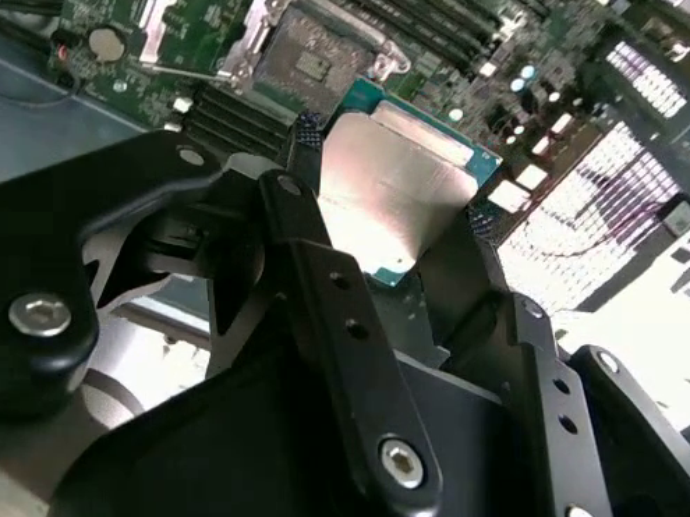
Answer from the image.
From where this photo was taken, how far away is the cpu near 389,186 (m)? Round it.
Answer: The cpu near 389,186 sits about 0.15 meters away.
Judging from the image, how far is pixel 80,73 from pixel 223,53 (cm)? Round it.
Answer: About 9 centimeters apart.
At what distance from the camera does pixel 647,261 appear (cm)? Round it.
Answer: Roughly 24 centimeters.
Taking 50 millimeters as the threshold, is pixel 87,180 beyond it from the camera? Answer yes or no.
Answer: yes
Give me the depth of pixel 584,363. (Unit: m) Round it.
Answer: I'd say 0.11 meters.
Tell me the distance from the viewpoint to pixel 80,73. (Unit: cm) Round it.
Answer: I'd estimate 34 centimeters.
